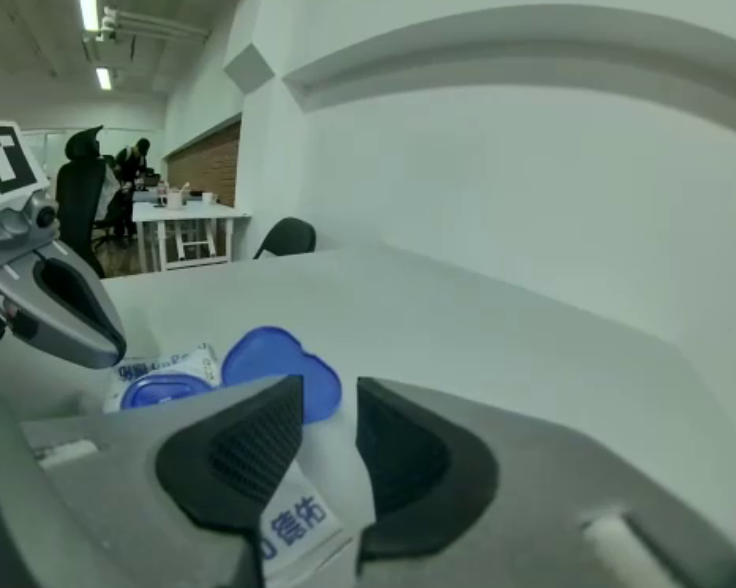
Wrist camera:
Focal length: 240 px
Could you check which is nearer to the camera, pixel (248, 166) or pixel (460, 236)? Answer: pixel (460, 236)
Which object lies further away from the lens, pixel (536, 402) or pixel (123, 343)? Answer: pixel (536, 402)
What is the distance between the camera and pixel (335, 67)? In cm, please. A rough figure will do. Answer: about 72 cm
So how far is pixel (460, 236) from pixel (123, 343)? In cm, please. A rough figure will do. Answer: about 78 cm
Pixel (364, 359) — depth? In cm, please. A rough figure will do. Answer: about 28 cm
